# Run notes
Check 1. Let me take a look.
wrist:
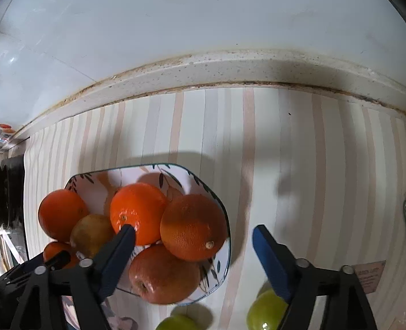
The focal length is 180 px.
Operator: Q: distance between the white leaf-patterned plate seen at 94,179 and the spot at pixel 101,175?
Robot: About 0.8 inches, straight-line.
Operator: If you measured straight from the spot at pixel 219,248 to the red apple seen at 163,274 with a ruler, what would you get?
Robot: Approximately 2.0 inches.
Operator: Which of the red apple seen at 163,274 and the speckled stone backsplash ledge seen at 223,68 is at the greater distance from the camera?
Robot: The speckled stone backsplash ledge is further.
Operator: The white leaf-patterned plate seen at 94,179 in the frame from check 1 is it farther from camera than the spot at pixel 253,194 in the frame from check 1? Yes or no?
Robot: yes
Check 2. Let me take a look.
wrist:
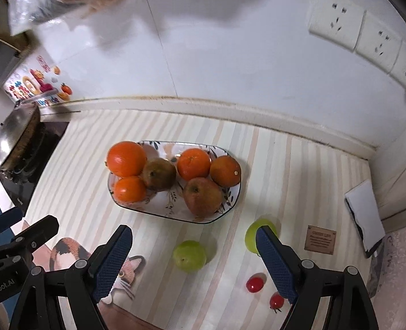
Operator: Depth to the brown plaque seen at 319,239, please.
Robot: The depth is 10.4 inches.
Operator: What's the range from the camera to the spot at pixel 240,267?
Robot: Looks like 10.4 inches.
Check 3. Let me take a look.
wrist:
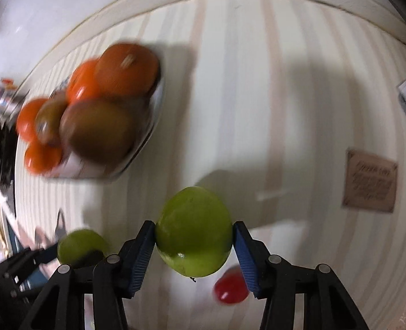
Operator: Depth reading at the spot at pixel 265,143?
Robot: I'd estimate 5.2 inches.
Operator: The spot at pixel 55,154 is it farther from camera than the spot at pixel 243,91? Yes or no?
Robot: yes
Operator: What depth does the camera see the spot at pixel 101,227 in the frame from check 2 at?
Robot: 12.6 inches.
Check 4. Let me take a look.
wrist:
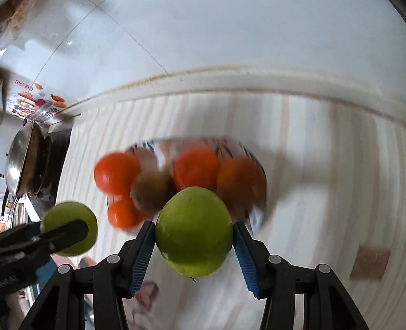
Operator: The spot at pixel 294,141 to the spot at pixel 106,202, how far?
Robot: 14.5 inches or so.
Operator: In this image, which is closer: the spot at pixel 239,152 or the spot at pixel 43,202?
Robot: That would be the spot at pixel 239,152.
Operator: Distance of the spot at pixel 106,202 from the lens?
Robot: It's 13.1 inches away.
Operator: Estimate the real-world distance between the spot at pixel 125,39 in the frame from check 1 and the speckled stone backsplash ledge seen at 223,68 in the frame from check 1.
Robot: I get 4.2 inches.
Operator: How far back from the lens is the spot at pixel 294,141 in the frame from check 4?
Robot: Its depth is about 8.8 inches.
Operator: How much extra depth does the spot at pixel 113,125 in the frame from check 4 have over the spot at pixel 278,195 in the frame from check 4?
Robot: About 6.8 inches further away.
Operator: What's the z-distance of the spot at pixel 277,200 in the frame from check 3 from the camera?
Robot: I'd estimate 5.0 inches.
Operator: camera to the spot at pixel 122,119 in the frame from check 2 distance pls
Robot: 18.6 inches.
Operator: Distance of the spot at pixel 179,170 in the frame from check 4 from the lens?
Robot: It's 8.4 inches away.
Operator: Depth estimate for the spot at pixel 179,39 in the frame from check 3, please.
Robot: 6.4 inches or so.
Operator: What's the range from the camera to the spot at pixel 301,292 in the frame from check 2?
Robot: 2.0 inches, roughly.
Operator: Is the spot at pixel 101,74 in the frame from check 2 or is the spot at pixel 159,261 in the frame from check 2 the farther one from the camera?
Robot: The spot at pixel 101,74 in the frame from check 2.
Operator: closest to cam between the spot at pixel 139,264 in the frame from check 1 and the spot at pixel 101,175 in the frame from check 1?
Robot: That's the spot at pixel 139,264 in the frame from check 1.
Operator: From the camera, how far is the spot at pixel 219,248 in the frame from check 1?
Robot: About 5.0 inches.
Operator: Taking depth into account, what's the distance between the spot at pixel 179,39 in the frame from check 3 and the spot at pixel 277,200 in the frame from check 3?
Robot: 7.6 inches or so.
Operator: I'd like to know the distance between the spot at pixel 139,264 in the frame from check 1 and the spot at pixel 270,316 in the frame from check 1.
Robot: Somewhere around 5.1 inches.
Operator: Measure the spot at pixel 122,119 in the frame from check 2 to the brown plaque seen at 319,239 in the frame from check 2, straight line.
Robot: About 22.7 inches, straight-line.
